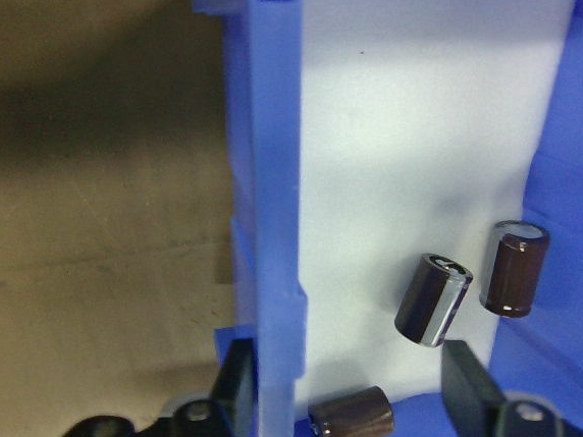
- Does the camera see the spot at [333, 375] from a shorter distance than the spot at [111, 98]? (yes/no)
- No
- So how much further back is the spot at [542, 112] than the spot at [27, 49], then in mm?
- 36 mm
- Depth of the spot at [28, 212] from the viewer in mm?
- 260 mm
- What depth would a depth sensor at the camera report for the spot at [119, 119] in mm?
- 249 mm
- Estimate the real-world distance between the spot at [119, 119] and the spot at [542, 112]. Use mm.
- 235 mm
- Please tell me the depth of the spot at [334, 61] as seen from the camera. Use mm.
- 237 mm
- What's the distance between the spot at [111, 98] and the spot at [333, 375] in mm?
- 222 mm
